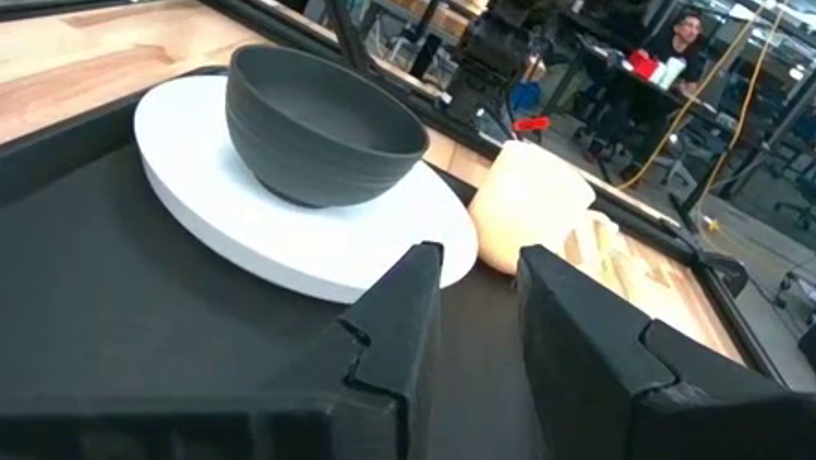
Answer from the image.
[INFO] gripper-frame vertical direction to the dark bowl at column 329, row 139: down
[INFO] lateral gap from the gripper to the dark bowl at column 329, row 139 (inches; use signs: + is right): -2.9
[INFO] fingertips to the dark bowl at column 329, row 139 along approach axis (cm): 25.7
